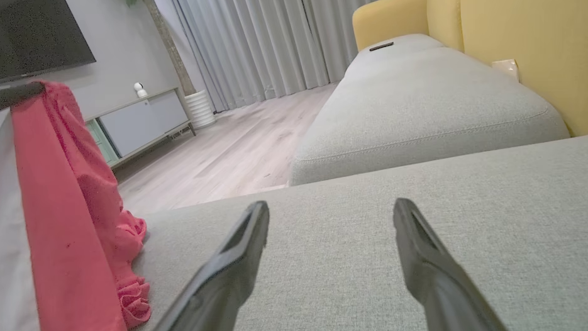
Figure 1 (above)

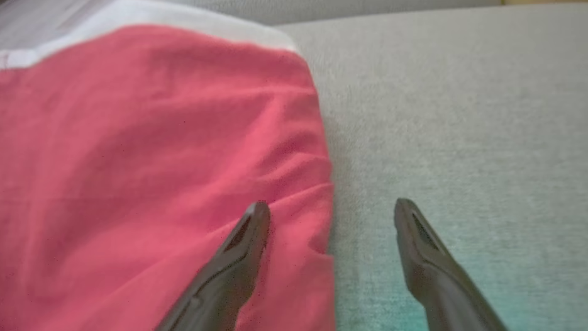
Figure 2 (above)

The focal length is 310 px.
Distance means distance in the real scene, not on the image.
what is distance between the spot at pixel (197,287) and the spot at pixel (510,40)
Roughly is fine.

~0.3 m

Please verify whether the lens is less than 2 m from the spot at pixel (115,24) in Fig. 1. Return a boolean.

False

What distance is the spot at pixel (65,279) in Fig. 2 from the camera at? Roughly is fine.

0.1 m.

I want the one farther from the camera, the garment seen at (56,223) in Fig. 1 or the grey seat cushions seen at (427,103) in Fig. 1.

Farther: the grey seat cushions

